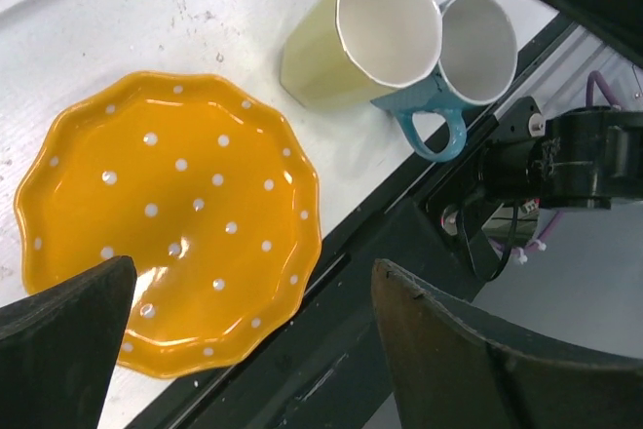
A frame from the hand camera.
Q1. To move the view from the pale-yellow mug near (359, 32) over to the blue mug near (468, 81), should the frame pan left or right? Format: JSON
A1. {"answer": "right"}

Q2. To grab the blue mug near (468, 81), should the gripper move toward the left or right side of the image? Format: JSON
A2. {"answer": "right"}

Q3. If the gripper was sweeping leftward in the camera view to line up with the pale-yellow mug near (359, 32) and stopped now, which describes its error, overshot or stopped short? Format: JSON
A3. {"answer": "overshot"}

